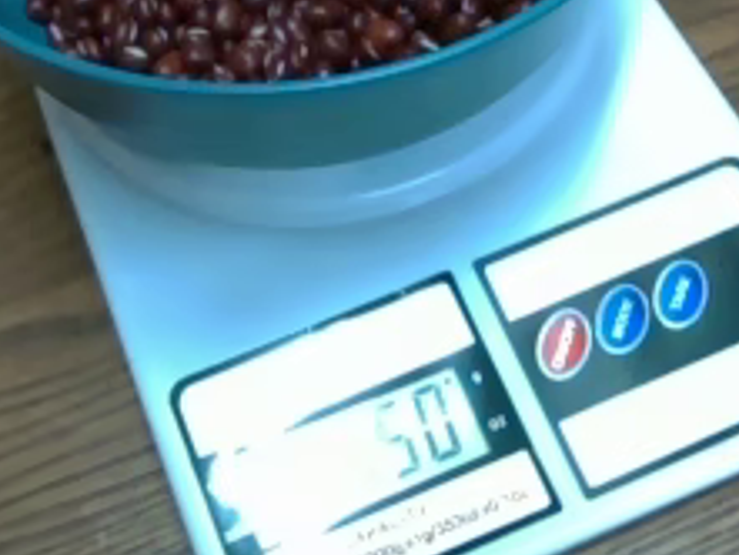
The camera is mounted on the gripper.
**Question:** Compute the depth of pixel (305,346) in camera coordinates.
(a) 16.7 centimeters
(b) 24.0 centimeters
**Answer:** b

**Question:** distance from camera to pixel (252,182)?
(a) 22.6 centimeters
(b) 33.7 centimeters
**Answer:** a

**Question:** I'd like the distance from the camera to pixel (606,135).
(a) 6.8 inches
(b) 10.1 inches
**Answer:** b

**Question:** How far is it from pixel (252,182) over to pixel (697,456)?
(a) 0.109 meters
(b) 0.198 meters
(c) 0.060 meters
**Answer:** a

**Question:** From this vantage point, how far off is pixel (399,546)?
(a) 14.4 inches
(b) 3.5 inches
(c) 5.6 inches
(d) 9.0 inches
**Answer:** d

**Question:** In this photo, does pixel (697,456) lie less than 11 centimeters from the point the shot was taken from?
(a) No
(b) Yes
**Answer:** a

